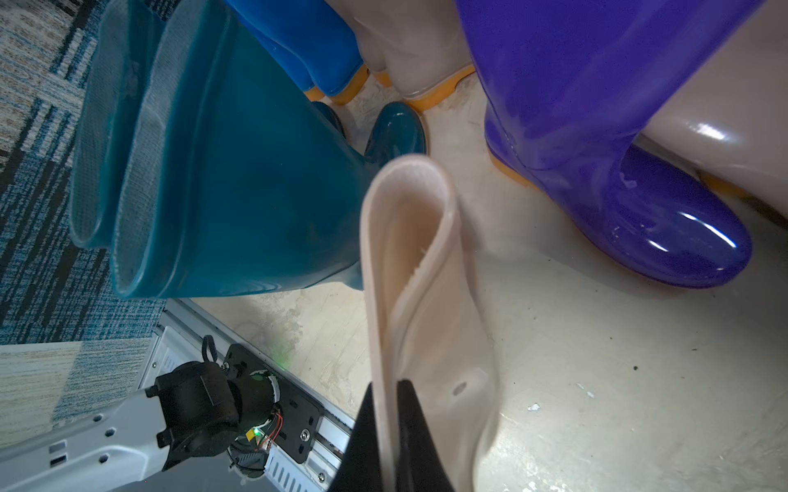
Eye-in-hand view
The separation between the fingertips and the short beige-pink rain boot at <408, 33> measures 338mm.
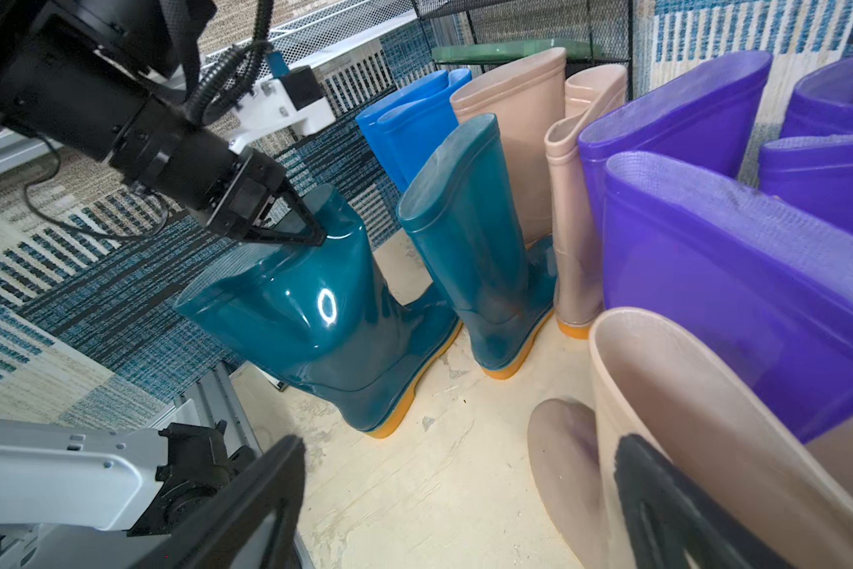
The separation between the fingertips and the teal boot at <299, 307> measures 274mm.
